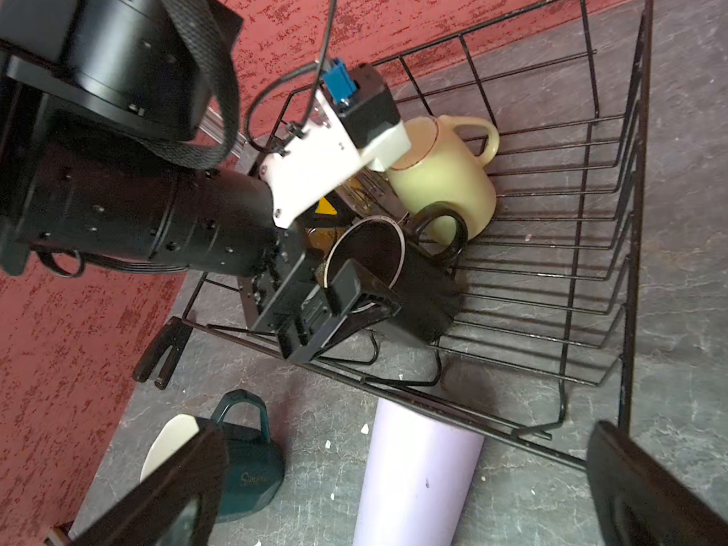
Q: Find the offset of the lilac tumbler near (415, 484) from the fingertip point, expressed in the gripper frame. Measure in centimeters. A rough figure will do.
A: The lilac tumbler near (415, 484) is 1 cm right, 16 cm down and 9 cm forward.
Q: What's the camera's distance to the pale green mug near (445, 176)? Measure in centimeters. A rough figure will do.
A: Roughly 31 cm.
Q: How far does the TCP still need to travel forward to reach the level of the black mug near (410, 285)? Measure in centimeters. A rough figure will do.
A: About 18 cm along the axis.
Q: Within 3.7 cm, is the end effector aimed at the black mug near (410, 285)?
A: no
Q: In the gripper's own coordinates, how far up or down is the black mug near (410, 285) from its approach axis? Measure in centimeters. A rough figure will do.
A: The gripper's vertical error to the black mug near (410, 285), expressed in its own frame, is 7 cm down.
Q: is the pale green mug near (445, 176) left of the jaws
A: no
